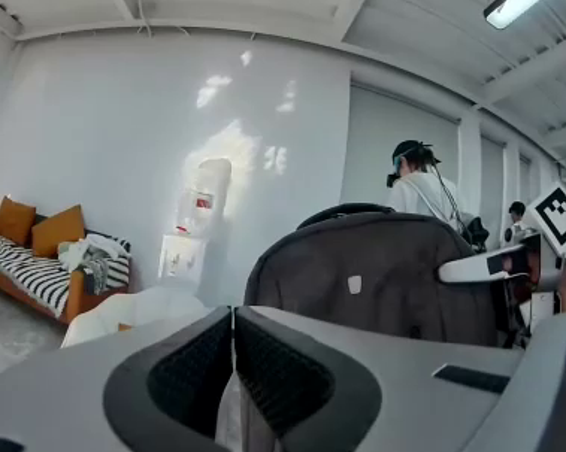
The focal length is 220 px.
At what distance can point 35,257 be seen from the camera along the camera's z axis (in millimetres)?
1085

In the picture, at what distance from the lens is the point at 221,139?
1689 millimetres

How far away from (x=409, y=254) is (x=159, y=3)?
257.8 centimetres

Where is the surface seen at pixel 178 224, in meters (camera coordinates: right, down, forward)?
(-0.718, 0.001, 1.446)

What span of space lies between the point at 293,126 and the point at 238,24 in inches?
41.71

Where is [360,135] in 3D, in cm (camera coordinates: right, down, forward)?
(77.1, -84.9, 207.2)

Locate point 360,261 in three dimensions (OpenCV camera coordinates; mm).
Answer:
(106, 49, 312)

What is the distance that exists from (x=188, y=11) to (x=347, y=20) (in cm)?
141.5

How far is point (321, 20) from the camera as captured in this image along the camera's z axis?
1.583 metres

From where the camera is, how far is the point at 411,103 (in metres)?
2.226

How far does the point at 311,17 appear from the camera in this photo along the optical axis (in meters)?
1.553

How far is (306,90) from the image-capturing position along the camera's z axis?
5.927ft

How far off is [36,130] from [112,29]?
1.366 meters

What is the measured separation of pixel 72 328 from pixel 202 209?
3.477ft

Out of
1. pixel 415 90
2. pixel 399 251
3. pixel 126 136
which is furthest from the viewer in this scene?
pixel 415 90

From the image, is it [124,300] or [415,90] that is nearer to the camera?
[124,300]

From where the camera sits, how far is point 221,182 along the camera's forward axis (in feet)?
5.465

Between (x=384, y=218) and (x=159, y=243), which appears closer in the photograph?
(x=384, y=218)

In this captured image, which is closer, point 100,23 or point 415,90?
point 100,23

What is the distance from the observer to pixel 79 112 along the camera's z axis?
1.384 m

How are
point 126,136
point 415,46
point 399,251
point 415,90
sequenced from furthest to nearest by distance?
point 415,90, point 415,46, point 126,136, point 399,251

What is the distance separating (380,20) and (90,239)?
2994mm

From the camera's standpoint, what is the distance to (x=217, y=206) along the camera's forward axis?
1655 mm
